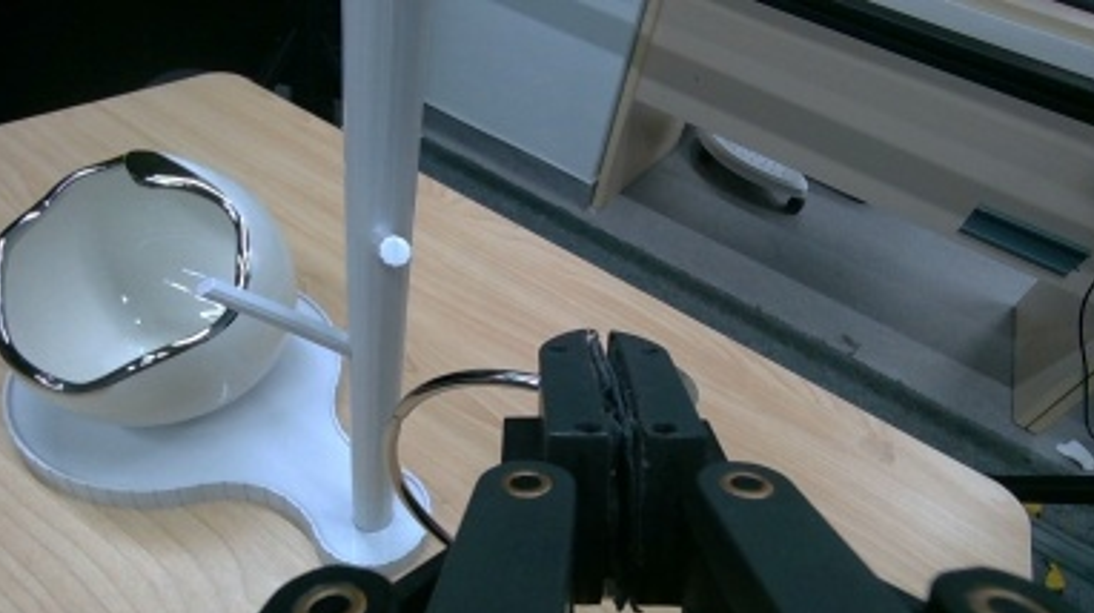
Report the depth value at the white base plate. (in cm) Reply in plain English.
From the viewpoint of this photo, the white base plate is 32.1 centimetres away.
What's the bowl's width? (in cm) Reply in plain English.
The span of the bowl from edge to edge is 12.3 centimetres.
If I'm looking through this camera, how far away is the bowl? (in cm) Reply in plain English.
The range from the camera to the bowl is 33.0 centimetres.
